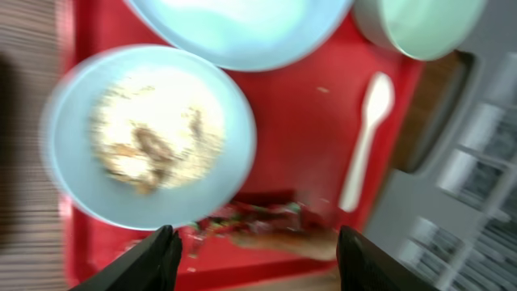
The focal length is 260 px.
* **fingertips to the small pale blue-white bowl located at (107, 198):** 12.9 cm
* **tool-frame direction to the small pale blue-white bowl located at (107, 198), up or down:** down
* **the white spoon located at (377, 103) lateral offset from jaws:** right by 12.3 cm
